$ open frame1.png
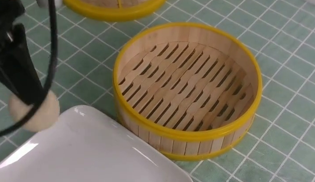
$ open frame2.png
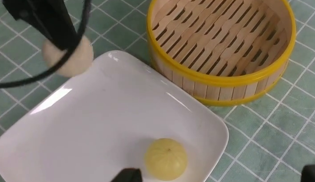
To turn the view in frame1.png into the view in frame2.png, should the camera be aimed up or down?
Down.
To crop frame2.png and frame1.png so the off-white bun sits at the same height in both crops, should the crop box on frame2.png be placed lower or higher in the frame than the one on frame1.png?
Higher.
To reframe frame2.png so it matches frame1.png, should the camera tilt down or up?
Up.
